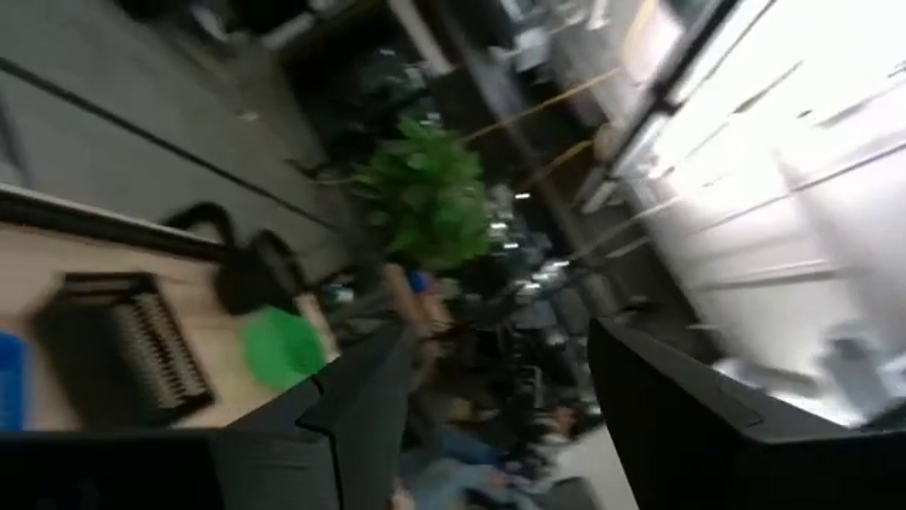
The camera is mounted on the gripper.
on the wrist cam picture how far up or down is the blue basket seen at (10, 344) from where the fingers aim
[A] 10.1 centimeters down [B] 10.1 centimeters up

[A]

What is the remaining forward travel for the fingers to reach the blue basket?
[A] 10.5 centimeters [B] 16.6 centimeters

[B]

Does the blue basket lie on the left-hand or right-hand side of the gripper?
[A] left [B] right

[A]

